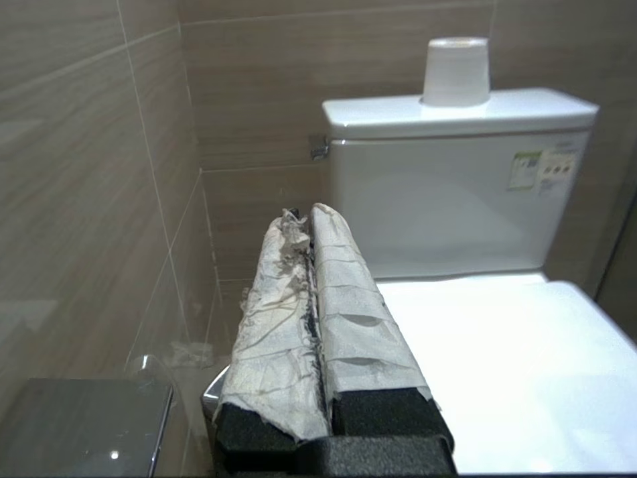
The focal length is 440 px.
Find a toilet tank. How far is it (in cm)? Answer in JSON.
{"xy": [455, 176], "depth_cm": 74.1}
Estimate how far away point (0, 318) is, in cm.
30.4
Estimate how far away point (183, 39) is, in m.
1.009
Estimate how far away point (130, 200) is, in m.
0.586
